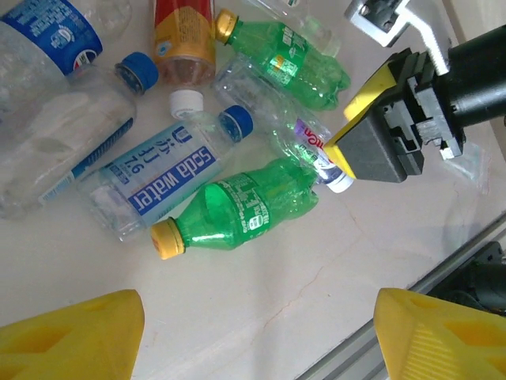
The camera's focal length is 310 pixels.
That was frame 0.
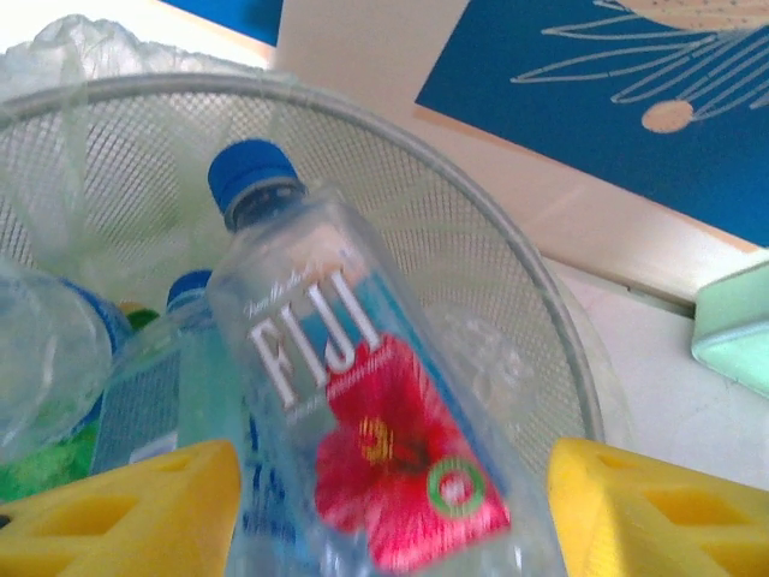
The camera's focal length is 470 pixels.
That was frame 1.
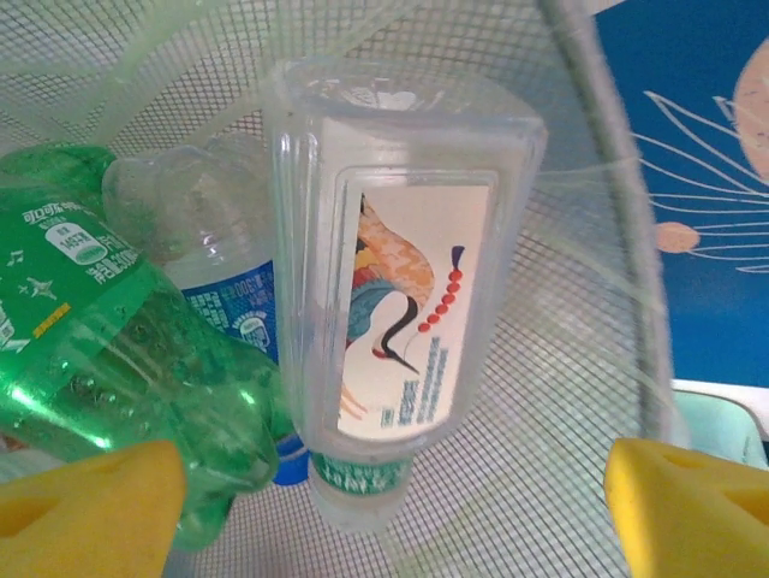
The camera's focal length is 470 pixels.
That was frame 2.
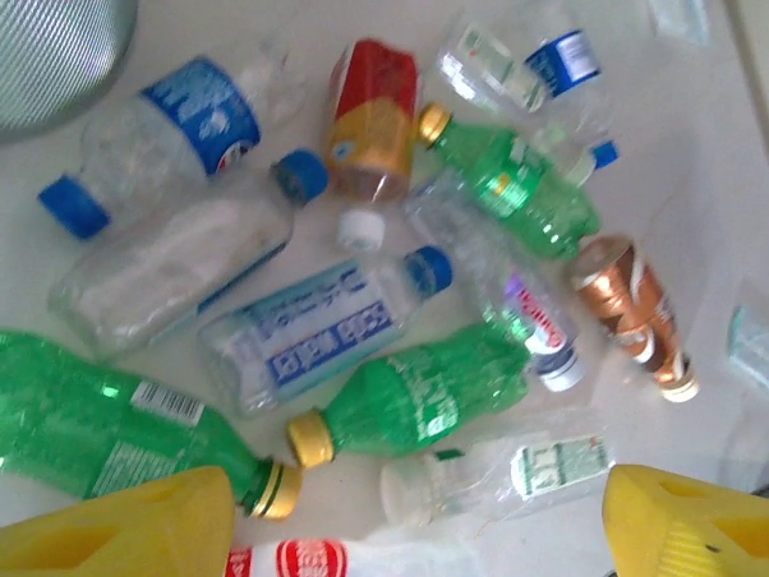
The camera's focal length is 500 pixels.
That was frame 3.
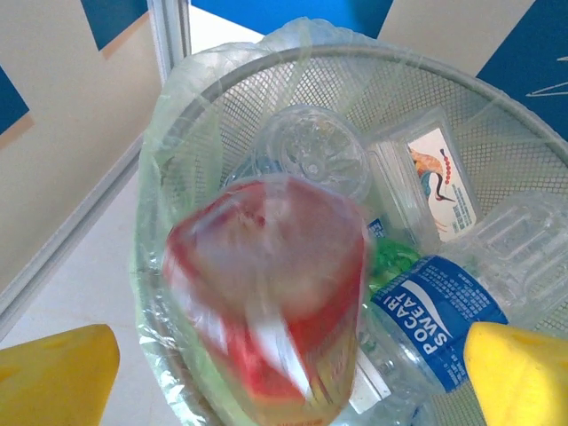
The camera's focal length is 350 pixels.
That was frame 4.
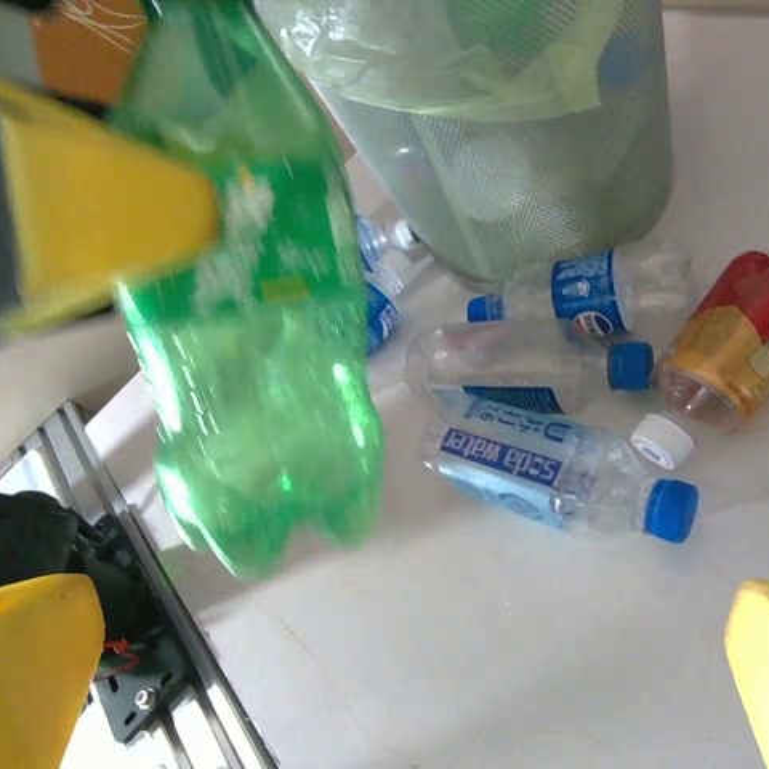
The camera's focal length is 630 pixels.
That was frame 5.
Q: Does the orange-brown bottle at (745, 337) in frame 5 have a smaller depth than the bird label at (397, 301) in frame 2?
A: no
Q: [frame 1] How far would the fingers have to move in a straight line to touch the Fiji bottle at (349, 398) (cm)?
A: 2.8 cm
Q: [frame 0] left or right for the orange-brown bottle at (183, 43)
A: left
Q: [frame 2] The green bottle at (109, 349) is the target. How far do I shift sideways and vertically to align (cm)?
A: left by 7.5 cm, up by 0.3 cm
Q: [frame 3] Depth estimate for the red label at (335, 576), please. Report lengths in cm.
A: 25.5 cm
